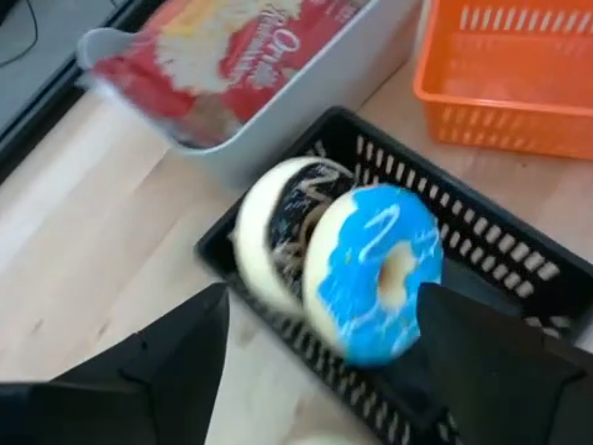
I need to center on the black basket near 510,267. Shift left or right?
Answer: right
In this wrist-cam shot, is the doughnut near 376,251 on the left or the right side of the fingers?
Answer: right
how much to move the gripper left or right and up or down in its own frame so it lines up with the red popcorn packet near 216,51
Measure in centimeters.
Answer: 5.1 centimeters to the left / 7.2 centimeters up
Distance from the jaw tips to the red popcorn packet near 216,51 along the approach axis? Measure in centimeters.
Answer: 15.8 centimeters
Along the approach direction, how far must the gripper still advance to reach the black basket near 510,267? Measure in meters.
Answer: 0.082 meters
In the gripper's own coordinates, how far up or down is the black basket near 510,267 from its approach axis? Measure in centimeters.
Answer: 3.1 centimeters down
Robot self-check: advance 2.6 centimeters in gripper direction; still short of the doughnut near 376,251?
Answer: yes
